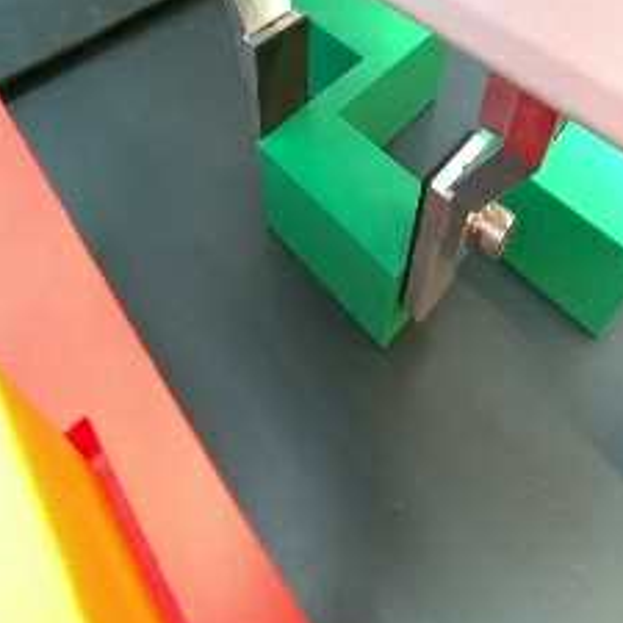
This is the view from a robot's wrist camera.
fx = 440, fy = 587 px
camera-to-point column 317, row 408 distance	136 mm.
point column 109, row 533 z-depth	65 mm.
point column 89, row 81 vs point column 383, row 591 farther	Point column 89, row 81.
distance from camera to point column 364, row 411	136 mm.
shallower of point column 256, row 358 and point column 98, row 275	Point column 98, row 275.
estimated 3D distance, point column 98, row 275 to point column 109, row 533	43 mm.
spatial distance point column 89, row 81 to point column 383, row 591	218 mm.
